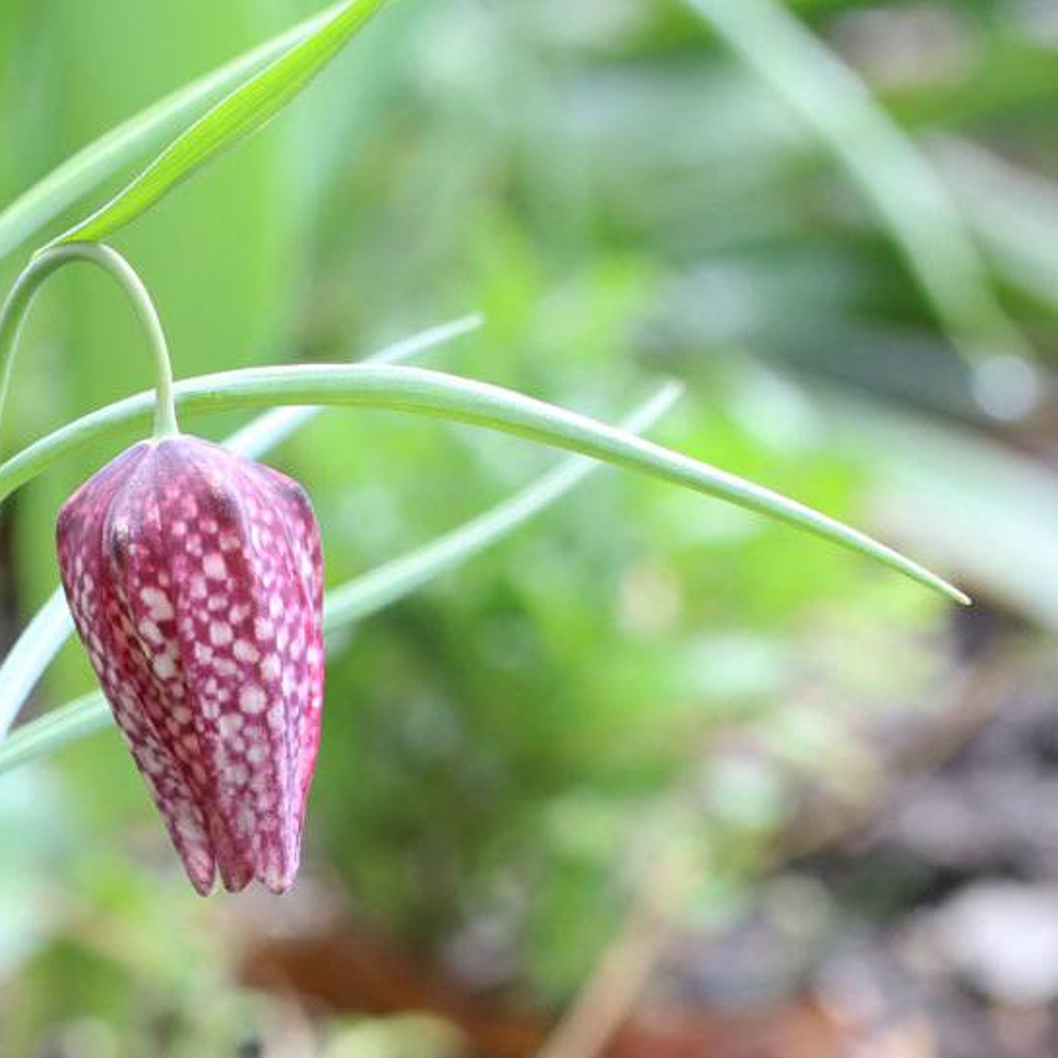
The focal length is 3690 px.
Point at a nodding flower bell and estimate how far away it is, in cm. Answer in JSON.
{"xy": [206, 644], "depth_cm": 31.3}
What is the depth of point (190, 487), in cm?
30.9
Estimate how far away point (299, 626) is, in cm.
31.8
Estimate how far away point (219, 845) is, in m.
0.320
